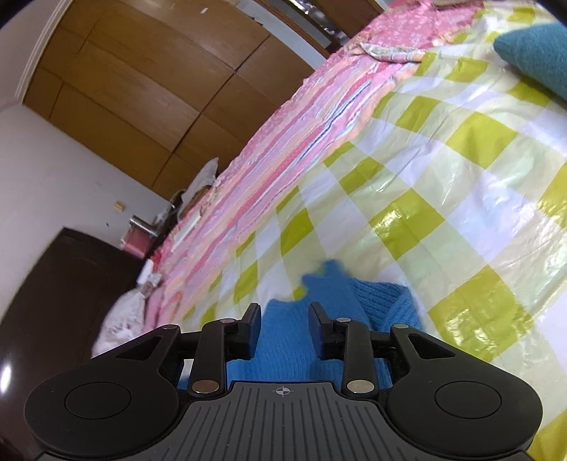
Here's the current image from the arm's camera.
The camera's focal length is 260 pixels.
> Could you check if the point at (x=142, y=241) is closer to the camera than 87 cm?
no
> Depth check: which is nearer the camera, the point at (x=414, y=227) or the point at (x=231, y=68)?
the point at (x=414, y=227)
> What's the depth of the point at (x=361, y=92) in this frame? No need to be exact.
44 cm
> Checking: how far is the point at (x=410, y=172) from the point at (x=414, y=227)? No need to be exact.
7 cm
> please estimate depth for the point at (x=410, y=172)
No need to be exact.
24 cm
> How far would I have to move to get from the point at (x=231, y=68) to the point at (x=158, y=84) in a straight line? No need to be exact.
59 cm
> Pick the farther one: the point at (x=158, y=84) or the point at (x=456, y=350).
the point at (x=158, y=84)
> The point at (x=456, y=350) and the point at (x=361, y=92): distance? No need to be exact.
51 cm
